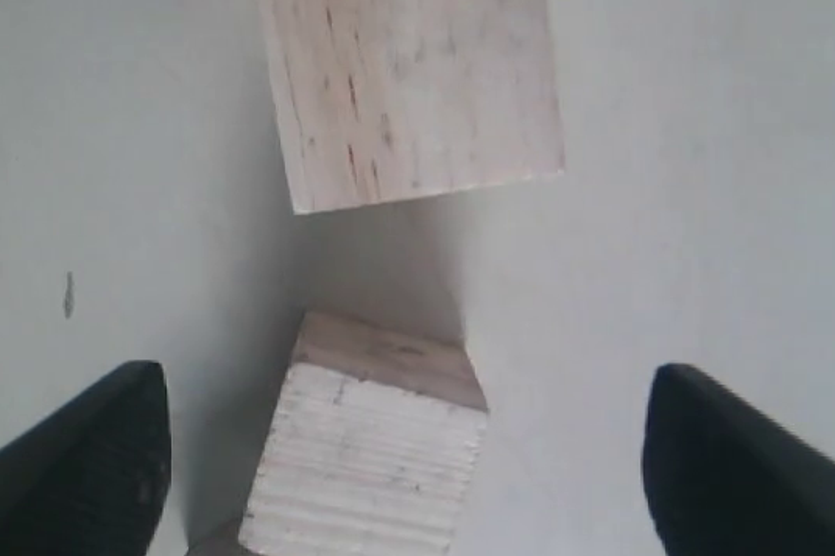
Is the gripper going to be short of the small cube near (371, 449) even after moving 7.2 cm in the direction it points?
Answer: No
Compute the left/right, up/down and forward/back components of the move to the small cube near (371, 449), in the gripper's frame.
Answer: Left 0.7 cm, then down 4.7 cm, then forward 5.0 cm
